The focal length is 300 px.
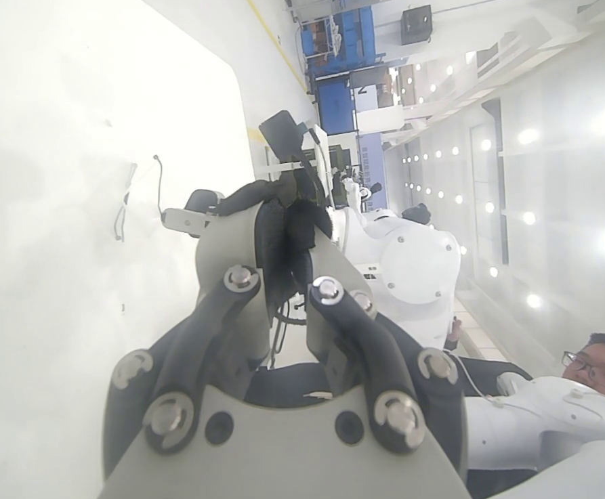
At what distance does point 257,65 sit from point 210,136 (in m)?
2.937

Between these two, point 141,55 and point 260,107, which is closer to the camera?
point 141,55

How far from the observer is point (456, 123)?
19.534 feet

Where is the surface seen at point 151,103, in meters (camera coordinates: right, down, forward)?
(-0.215, -0.209, 0.398)

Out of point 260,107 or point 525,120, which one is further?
point 525,120

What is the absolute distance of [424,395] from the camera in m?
0.074

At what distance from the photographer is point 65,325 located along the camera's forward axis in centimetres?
27.4

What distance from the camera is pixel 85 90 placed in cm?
29.5

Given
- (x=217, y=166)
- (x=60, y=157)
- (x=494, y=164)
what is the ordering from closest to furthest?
(x=60, y=157)
(x=217, y=166)
(x=494, y=164)

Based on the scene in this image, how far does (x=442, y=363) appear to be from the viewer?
0.261ft

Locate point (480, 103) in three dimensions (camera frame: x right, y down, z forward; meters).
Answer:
(3.329, -2.793, 5.487)

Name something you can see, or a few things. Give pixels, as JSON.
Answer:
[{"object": "ties", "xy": [123, 206]}]

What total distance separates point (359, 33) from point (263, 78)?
7.749 ft

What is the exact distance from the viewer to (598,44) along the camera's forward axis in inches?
141.79

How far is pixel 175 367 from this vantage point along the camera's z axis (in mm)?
72

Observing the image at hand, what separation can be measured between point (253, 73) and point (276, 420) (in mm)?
3317

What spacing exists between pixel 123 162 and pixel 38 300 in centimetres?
17.4

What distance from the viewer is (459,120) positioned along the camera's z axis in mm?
5920
